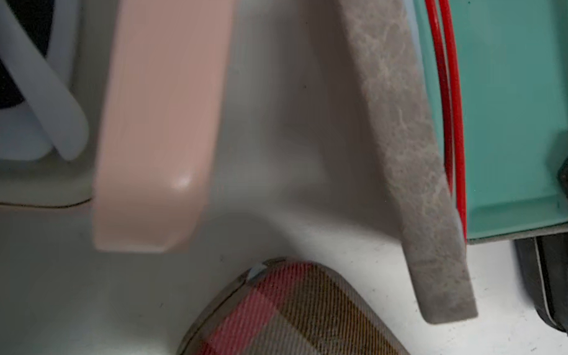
Of the pair point (435, 21) and point (482, 226), the one farther out is point (482, 226).
In camera coordinates, point (7, 143) has a depth of 131 millimetres.
The range from the camera to point (373, 352) is 129 millimetres.
Looking through the camera, point (462, 177) is about 139 millimetres away.
The straight-line distance between point (373, 352) and point (425, 212) is 52 millimetres.
The camera is separated from point (33, 17) by 124 millimetres.
The distance between the camera and point (425, 212) comes out to 103 millimetres.
